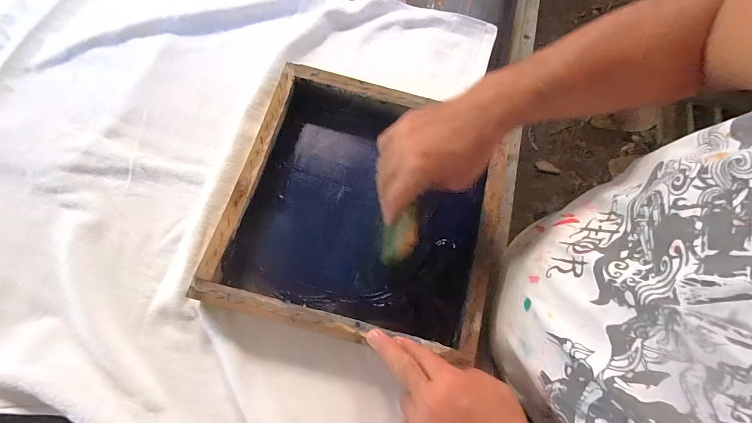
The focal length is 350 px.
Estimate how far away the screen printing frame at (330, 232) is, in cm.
45.5
